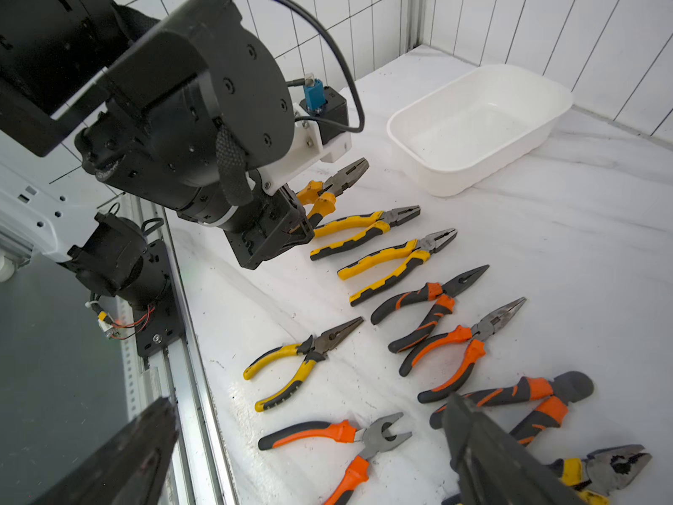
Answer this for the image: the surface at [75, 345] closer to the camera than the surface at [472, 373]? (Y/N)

N

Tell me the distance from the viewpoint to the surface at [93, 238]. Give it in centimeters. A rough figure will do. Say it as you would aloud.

Thirty-four centimetres

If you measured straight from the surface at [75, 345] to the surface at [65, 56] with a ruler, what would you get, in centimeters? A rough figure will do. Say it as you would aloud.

Forty-seven centimetres

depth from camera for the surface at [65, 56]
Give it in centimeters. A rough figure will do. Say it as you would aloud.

Twelve centimetres

